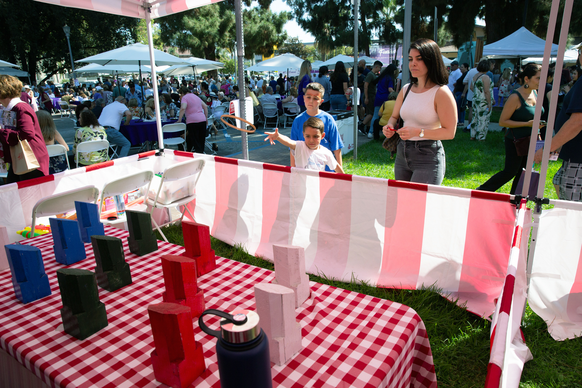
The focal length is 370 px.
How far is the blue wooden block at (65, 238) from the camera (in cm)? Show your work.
Opposite edges: (59, 218), (69, 264)
True size ≈ 22.5 cm
Apparent size = √((69 - 59)² + (264 - 218)²) = 47 px
Depth = focal length × true size / apparent size = 370 × 22.5 / 47 = 177.1 cm
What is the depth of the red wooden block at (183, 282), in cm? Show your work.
Opposite edges: (187, 257), (191, 317)
True size ≈ 21.9 cm
Apparent size = √((191 - 187)² + (317 - 257)²) = 60 px
Depth = focal length × true size / apparent size = 370 × 21.9 / 60 = 135.0 cm
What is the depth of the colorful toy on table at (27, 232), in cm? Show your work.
Opposite edges: (17, 234), (49, 226)
True size ≈ 25.5 cm
Apparent size = √((49 - 17)² + (234 - 226)²) = 33 px
Depth = focal length × true size / apparent size = 370 × 25.5 / 33 = 285.9 cm
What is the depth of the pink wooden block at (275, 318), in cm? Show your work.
Opposite edges: (267, 283), (283, 364)
True size ≈ 25.1 cm
Apparent size = √((283 - 267)² + (364 - 283)²) = 83 px
Depth = focal length × true size / apparent size = 370 × 25.1 / 83 = 111.9 cm
